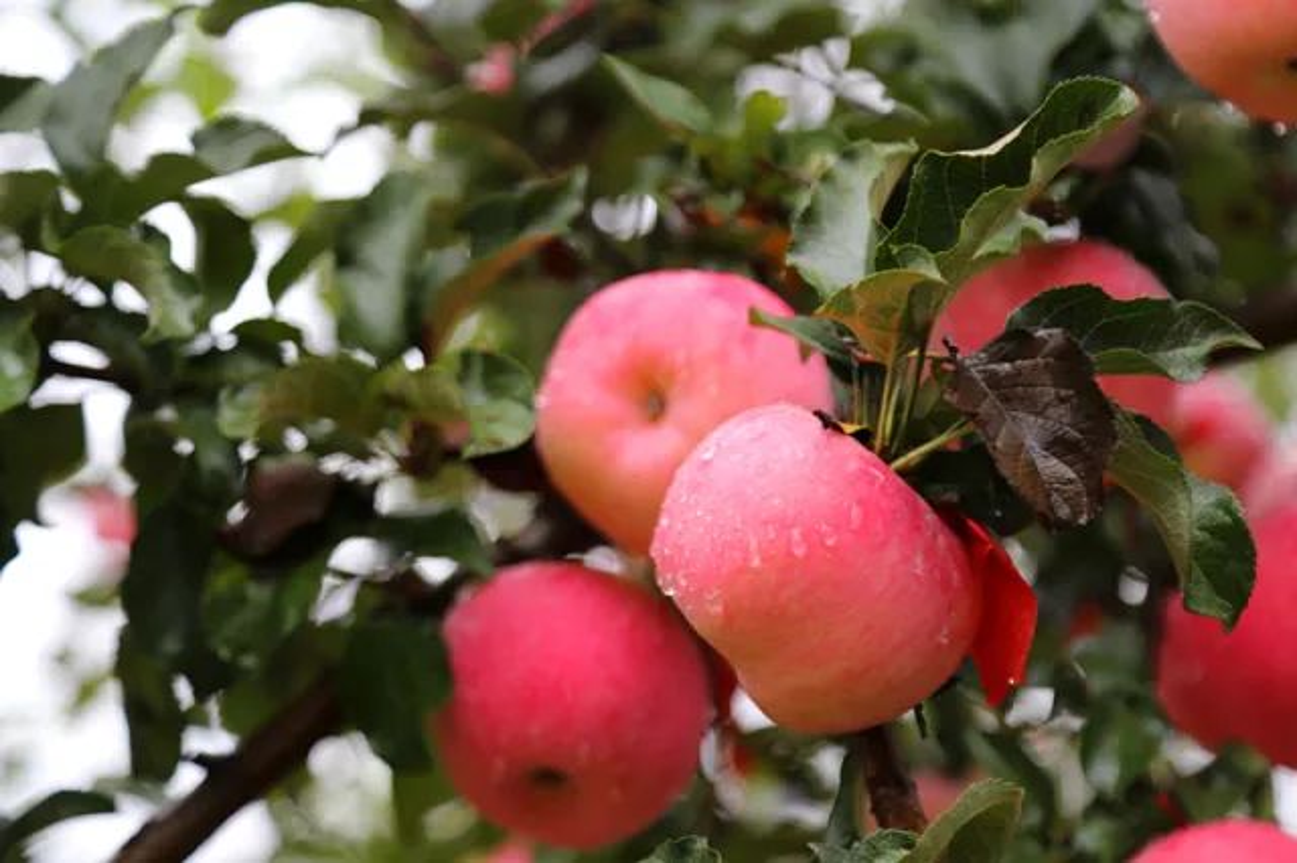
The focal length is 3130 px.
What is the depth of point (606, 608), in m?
0.90
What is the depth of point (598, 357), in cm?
85.4
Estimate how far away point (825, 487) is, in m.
0.70
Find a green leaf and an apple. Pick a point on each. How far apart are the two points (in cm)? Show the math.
Green leaf: pixel (1135, 331), depth ≈ 72.6 cm
Apple: pixel (815, 572), depth ≈ 70.7 cm
Difference in the image plane ≈ 9.3 cm
Depth difference = 72.6 − 70.7 = 1.9 cm
Distance = √(difference in the image plane² + depth difference²) = √(9.3² + 1.9²) = 9.5 cm
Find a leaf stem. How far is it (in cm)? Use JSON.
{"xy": [931, 446], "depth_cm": 72.7}
